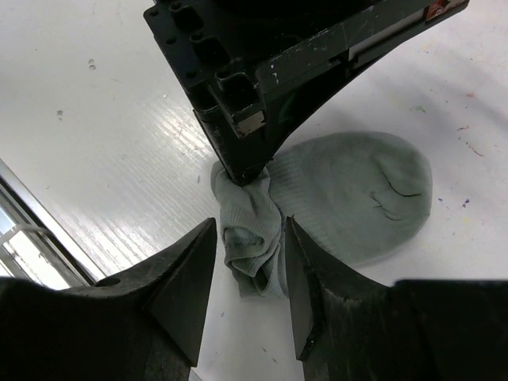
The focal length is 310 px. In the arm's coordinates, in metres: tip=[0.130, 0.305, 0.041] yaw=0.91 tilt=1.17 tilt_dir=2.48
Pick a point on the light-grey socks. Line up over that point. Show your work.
Light-grey socks: at (349, 191)
Where the gripper would land: (250, 231)
Gap right in the picture ≈ 0.058 m
Gap up in the picture ≈ 0.026 m
Picture right, in the arm's axes = (cos(yaw), sin(yaw)) = (cos(0.91), sin(0.91)) = (0.614, 0.790)
Picture up, in the arm's axes = (-sin(yaw), cos(yaw)) = (-0.790, 0.614)
Move = gap right × picture right + gap up × picture up = 0.058 × (0.614, 0.790) + 0.026 × (-0.790, 0.614) = (0.015, 0.062) m
Target = tip + move = (0.130, 0.305) + (0.015, 0.062) = (0.145, 0.367) m
Length of the move = √(0.015² + 0.062²) = 0.064 m
Lined up before moving (within 0.02 m)? 0.064 ≥ 0.02, so no
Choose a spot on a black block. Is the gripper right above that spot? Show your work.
Black block: at (247, 170)
Where the gripper would land: (250, 231)
Gap right in the picture ≈ -0.001 m
Gap up in the picture ≈ 0.032 m
Picture right, in the arm's axes = (cos(yaw), sin(yaw)) = (cos(0.91), sin(0.91)) = (0.614, 0.790)
Picture up, in the arm's axes = (-sin(yaw), cos(yaw)) = (-0.790, 0.614)
Move = gap right × picture right + gap up × picture up = -0.001 × (0.614, 0.790) + 0.032 × (-0.790, 0.614) = (-0.026, 0.019) m
Target = tip + move = (0.130, 0.305) + (-0.026, 0.019) = (0.104, 0.324) m
Length of the move = √((-0.026)² + 0.019²) = 0.032 m
Lined up (within 0.02 m)? 0.032 ≥ 0.02, so no
